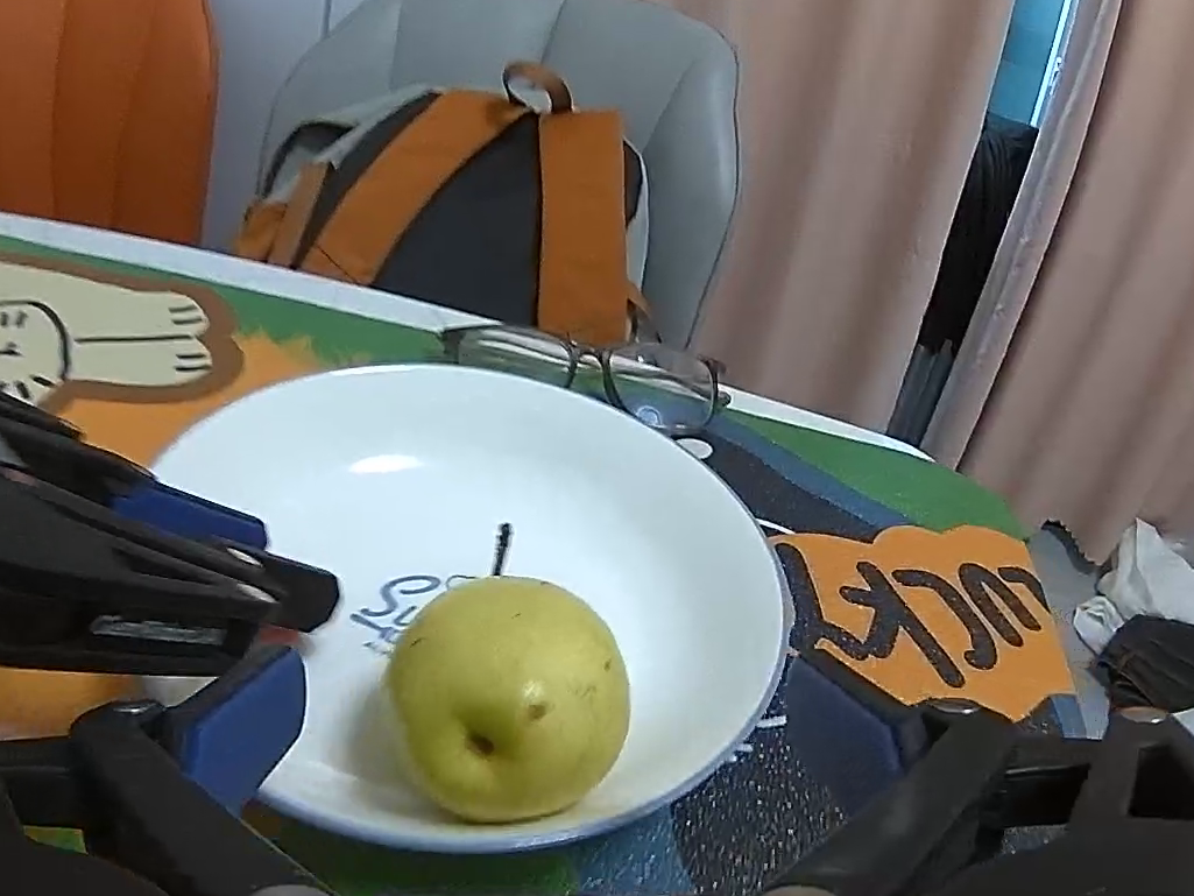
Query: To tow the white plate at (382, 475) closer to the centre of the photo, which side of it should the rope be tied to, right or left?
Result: Right.
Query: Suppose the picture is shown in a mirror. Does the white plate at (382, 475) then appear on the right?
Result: Yes.
